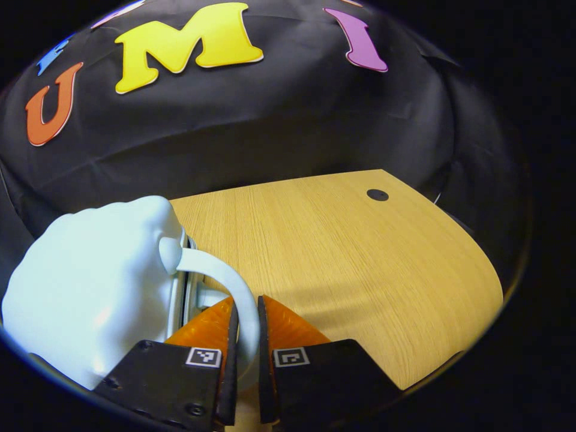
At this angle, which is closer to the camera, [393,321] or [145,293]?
[145,293]

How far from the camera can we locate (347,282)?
0.23 metres

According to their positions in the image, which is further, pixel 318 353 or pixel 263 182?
pixel 263 182

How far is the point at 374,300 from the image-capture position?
201 mm

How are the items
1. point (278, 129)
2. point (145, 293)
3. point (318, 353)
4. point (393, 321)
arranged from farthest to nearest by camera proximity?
point (278, 129)
point (393, 321)
point (145, 293)
point (318, 353)

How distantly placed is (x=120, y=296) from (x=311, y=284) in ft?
0.68

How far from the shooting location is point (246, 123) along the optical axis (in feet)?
1.20

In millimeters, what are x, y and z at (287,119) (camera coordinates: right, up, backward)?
(9, 245, -384)

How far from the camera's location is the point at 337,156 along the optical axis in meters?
0.47

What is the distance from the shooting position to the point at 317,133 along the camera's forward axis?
421 millimetres

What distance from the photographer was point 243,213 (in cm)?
36.7

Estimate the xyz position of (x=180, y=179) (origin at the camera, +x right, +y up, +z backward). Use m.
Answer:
(-0.254, 0.102, -0.403)

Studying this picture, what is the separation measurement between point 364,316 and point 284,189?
34.2 cm

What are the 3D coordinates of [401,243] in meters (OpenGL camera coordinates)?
(0.192, -0.049, -0.280)

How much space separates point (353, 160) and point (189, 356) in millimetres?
546

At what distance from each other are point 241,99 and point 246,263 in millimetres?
366

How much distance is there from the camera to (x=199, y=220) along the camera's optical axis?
1.149ft

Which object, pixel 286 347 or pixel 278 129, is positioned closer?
pixel 286 347

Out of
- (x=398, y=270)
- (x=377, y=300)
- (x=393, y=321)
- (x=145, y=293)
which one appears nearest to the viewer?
(x=145, y=293)

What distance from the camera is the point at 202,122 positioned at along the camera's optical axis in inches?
13.22

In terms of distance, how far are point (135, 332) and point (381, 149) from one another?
63.4 centimetres

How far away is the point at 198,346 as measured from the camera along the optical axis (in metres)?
0.07

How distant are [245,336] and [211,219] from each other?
29.8cm
